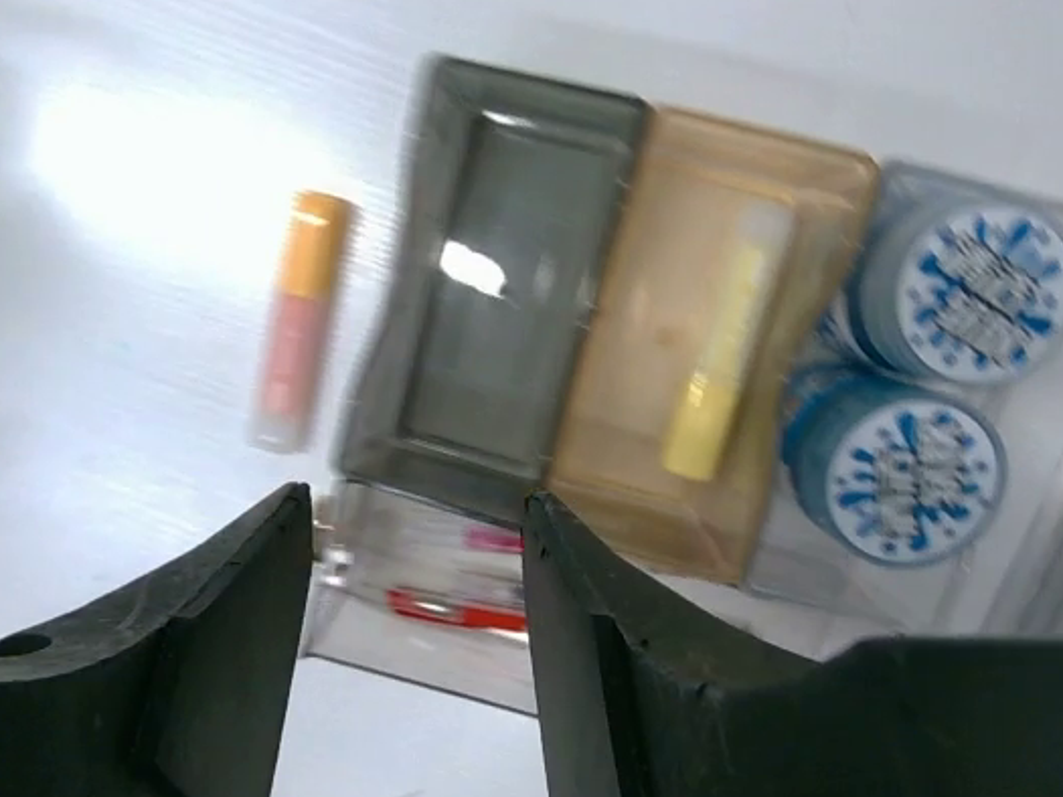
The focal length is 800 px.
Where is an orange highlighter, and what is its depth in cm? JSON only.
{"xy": [294, 318], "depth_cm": 35.0}
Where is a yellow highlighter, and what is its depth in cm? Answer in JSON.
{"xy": [717, 377], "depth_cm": 32.9}
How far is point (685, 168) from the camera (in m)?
0.331
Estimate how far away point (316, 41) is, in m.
0.343
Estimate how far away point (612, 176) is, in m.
0.334
